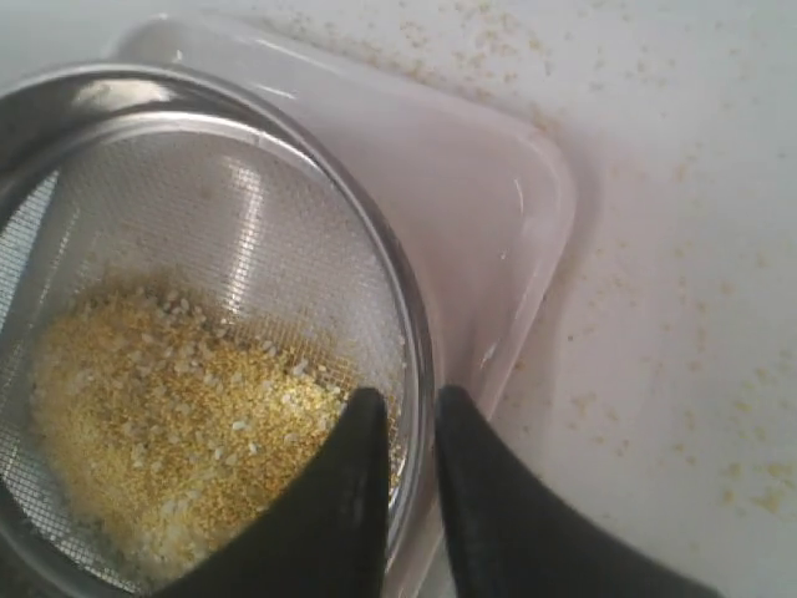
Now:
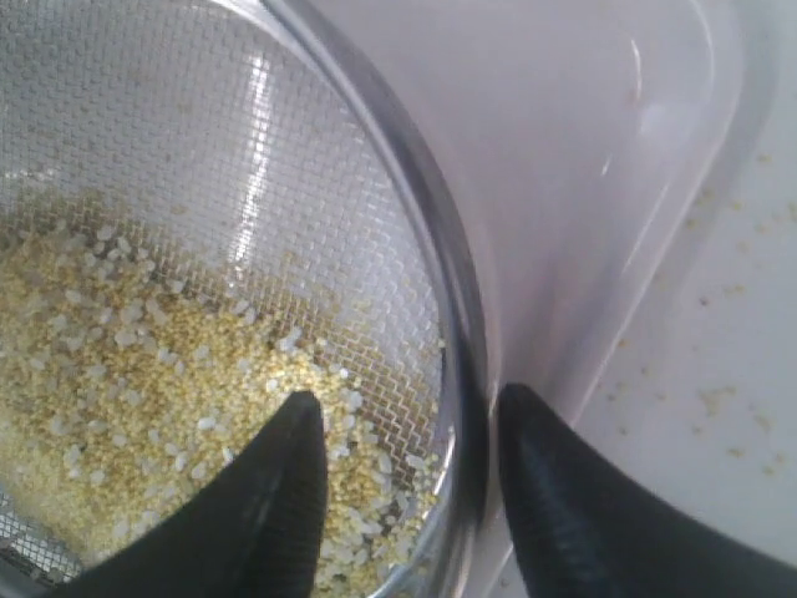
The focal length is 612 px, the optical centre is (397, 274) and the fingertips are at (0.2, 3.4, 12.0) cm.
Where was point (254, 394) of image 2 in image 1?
[273, 405]
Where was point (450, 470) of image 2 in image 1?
[408, 453]
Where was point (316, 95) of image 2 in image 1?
[328, 208]
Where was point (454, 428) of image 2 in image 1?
[412, 425]
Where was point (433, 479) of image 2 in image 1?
[396, 459]
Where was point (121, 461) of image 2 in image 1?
[174, 454]
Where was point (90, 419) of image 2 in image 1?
[153, 424]
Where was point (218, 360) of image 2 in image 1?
[248, 382]
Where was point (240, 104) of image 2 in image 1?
[278, 212]
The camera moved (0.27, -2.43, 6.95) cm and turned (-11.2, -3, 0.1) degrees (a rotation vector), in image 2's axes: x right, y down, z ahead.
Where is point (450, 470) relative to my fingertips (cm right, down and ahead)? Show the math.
In image 1: (408, 453)
Lens distortion: small
With the camera's turn undone = (408, 453) rotated by (11.2, 3, -0.1) degrees = (439, 329)
Parallax in y = 329 − 470 = -141 px
Pixels from centre = 329 − 274 = 55 px
Depth = (focal length × move down − pixels from centre × move ahead) / parallax = (612 × (-2.43) − 55 × 6.95) / (-141) = (-1487.16 − 382.25) / (-141) = -1869.41 / (-141) = 13.3 cm
Right of the camera = (x − centre x) × depth / focal length = (450 − 397) × 13.3 / 612 = 1.2 cm
Down from the camera = (y − centre y) × depth / focal length = (470 − 274) × 13.3 / 612 = 4.3 cm
Offset = (right, down, depth) − fingertips = (1.2, 4.3, 13.3) − (0.2, 3.4, 12.0) = (1.0, 0.9, 1.3) cm
Would closing now pinch that exact spot? maybe
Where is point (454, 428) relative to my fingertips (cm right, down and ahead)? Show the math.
In image 1: (412, 425)
Lens distortion: small
With the camera's turn undone = (412, 425) rotated by (11.2, 3, -0.1) degrees = (444, 303)
Parallax in y = 303 − 428 = -125 px
Pixels from centre = 303 − 274 = 29 px
Depth = (focal length × move down − pixels from centre × move ahead) / parallax = (612 × (-2.43) − 29 × 6.95) / (-125) = (-1487.16 − 201.55) / (-125) = -1688.71 / (-125) = 13.5 cm
Right of the camera = (x − centre x) × depth / focal length = (454 − 397) × 13.5 / 612 = 1.3 cm
Down from the camera = (y − centre y) × depth / focal length = (428 − 274) × 13.5 / 612 = 3.4 cm
Offset = (right, down, depth) − fingertips = (1.3, 3.4, 13.5) − (0.2, 3.4, 12.0) = (1.1, 0.0, 1.5) cm
Would closing now pinch that exact spot? maybe
